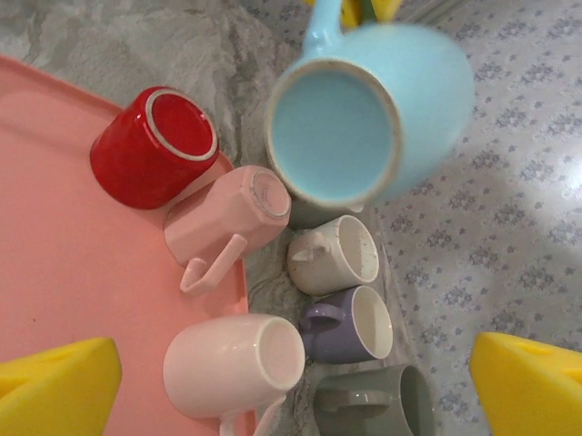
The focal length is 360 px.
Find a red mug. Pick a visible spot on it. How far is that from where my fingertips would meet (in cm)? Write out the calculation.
Where the fingertips would meet: at (296, 352), depth ≈ 9.3 cm
Red mug: at (158, 145), depth ≈ 27.8 cm
Forward = object depth - fingertip depth = 27.8 - 9.3 = 18.5 cm
Right of the fingertips ≈ -10.6 cm
Down from the fingertips ≈ -9.3 cm
Straight-line distance = √(forward² + right² + down²) = √(18.5² + (-10.6)² + (-9.3)²) = 23.3 cm
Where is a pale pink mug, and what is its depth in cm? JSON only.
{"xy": [231, 365], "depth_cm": 25.6}
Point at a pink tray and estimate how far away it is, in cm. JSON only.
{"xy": [89, 270], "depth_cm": 28.5}
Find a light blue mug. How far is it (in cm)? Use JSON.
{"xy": [373, 106], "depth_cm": 12.1}
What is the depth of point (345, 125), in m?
0.13
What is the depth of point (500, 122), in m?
0.67
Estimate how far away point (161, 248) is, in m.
0.34
